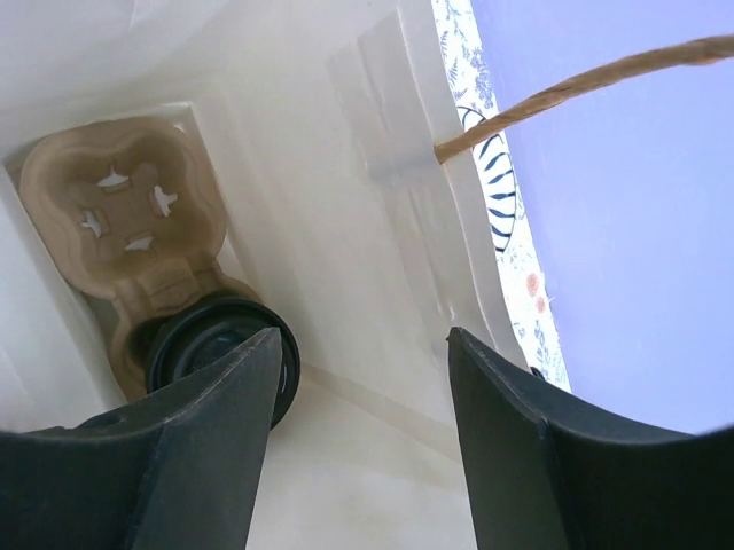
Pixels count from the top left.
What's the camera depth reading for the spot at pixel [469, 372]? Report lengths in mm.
Around 116 mm
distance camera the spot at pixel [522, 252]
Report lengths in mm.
Around 663 mm
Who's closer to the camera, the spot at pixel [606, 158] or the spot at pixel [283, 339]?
The spot at pixel [283, 339]
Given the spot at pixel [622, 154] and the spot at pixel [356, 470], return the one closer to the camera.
The spot at pixel [356, 470]
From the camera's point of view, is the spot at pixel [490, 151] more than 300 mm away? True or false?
True
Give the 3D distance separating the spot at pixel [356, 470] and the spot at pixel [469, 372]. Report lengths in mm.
Around 142 mm
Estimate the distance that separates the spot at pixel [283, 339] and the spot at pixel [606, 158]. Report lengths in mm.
Around 513 mm
